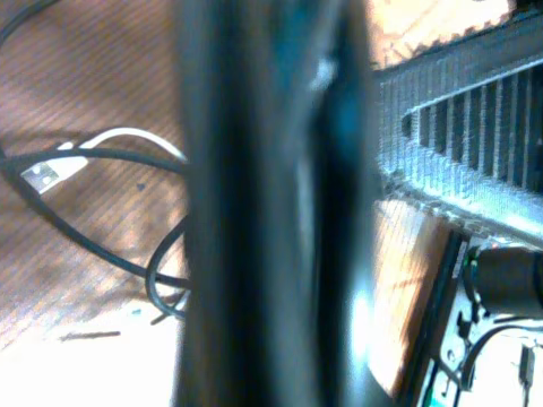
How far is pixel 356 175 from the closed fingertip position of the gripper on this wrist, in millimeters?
47

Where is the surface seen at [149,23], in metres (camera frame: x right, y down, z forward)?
(-0.076, -0.114, 0.237)

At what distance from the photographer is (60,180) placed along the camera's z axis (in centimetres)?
19.2

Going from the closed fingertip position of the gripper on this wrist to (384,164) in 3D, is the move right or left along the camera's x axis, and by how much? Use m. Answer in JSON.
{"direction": "right", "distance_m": 0.017}

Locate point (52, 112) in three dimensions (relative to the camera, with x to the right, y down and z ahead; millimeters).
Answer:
(-112, -47, 196)

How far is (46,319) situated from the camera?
177mm

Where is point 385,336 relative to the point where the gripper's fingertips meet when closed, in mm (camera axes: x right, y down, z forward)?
(89, 77, 204)

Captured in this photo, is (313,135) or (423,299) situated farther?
(423,299)

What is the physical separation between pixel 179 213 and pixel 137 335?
0.232 feet

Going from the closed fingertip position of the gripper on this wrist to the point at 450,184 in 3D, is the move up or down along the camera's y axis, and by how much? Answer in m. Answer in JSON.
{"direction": "up", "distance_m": 0.038}

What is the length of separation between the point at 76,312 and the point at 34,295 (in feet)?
0.07

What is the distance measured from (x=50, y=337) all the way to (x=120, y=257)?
0.05 meters

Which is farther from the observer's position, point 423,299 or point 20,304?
point 423,299

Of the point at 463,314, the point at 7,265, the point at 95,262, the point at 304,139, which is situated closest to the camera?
the point at 304,139

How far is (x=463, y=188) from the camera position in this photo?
7.5cm

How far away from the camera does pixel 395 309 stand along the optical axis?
31.3 cm

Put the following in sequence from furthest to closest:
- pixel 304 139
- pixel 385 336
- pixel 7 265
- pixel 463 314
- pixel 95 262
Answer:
pixel 463 314 → pixel 385 336 → pixel 95 262 → pixel 7 265 → pixel 304 139

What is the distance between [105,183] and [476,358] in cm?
33.1

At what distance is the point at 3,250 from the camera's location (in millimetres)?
174

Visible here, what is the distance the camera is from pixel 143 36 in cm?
23.2

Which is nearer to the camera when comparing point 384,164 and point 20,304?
point 384,164

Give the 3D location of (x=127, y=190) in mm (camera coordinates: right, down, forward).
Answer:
(-80, -7, 209)

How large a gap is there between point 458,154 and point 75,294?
183mm

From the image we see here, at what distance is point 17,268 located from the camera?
175 millimetres

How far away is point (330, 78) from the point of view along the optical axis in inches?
2.92

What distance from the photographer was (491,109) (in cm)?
8.0

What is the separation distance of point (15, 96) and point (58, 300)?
0.334 feet
